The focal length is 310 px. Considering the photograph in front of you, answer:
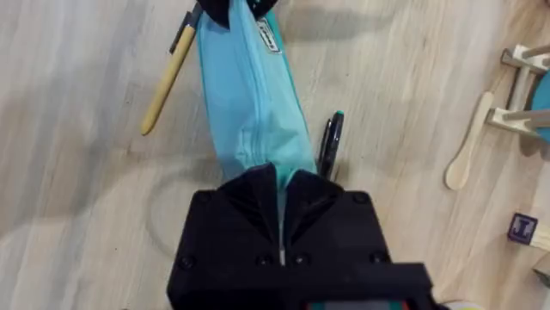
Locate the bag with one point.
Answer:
[243, 95]

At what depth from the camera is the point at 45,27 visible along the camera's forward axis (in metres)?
0.300

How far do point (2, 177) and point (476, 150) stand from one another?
1.598 feet

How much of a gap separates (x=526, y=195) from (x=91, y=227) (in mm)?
469

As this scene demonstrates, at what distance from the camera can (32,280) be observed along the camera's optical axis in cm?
30.9

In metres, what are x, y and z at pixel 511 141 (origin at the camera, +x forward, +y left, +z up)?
(0.350, -0.260, 0.010)

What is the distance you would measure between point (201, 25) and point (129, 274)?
0.253 m

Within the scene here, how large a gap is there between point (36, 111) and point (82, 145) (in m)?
0.053

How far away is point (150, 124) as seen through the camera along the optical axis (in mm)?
309

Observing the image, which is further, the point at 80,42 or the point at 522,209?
the point at 522,209

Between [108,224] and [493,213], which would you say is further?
[493,213]

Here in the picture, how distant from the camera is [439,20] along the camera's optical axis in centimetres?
33.5

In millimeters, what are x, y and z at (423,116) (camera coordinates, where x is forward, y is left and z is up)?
(338, -156, 36)

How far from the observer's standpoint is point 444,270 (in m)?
0.349

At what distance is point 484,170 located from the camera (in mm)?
348

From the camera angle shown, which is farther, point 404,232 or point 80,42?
point 404,232

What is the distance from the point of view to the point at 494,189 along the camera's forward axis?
350mm

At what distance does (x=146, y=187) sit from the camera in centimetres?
31.5
